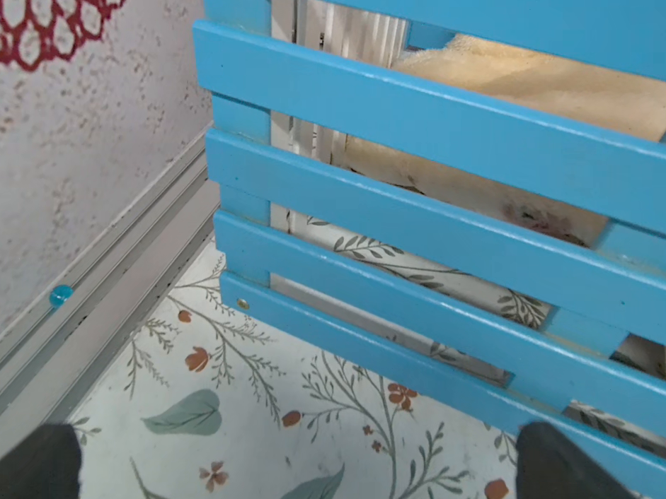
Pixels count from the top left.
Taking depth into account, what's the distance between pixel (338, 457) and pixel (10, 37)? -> 24.3 cm
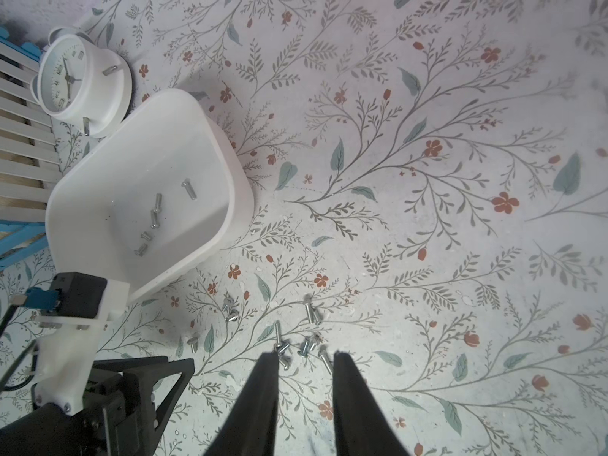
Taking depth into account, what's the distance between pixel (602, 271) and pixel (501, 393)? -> 12.3 cm
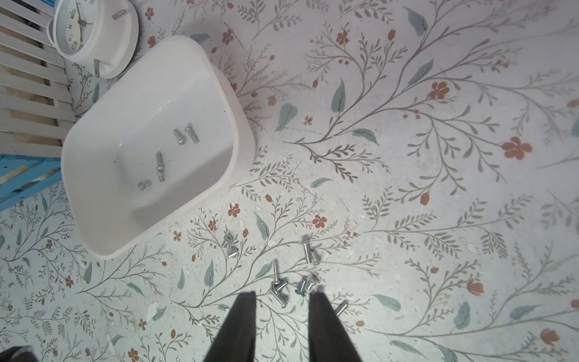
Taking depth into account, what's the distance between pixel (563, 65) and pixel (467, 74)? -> 6.5 cm
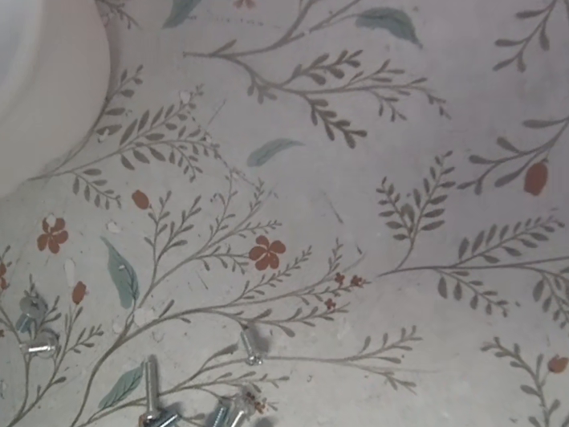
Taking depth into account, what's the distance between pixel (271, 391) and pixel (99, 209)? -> 10.9 cm
